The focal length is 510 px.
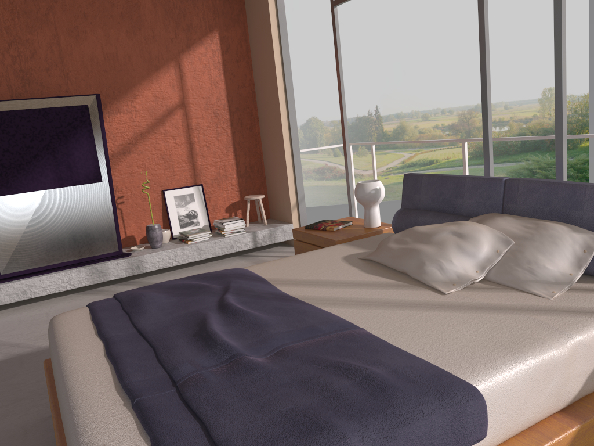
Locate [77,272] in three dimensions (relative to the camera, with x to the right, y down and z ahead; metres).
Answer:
(-2.05, 0.46, 4.79)

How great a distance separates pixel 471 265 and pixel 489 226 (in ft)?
0.99

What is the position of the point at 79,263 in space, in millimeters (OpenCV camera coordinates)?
(-2081, 386, 4928)

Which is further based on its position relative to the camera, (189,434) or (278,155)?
(278,155)

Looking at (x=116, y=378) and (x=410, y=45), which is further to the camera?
(x=410, y=45)

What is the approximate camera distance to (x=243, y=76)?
597 cm

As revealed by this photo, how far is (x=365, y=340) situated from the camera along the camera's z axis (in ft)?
6.10

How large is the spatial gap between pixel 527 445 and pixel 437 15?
21596 millimetres

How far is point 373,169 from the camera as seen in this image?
578cm

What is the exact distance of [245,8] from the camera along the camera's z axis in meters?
5.89

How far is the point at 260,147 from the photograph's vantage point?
6.18 m

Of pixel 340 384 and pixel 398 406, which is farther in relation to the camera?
pixel 340 384

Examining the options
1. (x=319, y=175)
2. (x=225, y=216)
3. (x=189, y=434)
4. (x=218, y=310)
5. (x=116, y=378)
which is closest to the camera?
(x=189, y=434)

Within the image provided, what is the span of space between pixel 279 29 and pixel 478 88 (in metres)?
17.5

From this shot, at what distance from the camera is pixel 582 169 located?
2081 centimetres

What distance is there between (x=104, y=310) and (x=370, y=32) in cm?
2082

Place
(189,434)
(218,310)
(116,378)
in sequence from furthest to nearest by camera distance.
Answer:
(218,310), (116,378), (189,434)

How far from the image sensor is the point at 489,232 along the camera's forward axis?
2488mm

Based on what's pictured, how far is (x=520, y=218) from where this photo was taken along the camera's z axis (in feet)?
8.40

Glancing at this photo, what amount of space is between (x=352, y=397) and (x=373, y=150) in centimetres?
454

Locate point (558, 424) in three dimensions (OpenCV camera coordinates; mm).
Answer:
(866, 668, 1704)

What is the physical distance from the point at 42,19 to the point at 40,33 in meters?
0.14

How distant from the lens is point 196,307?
2.35 meters
